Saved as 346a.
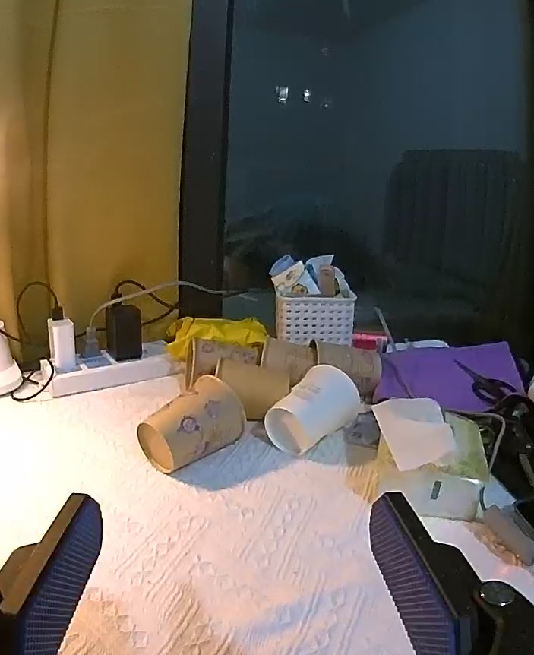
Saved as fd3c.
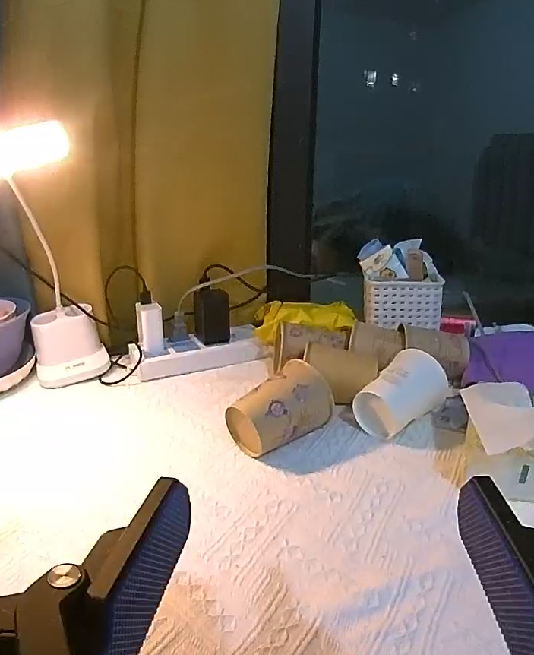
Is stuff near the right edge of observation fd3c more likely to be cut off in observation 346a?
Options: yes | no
no
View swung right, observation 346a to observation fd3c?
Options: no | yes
no
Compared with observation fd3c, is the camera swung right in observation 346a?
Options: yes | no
yes
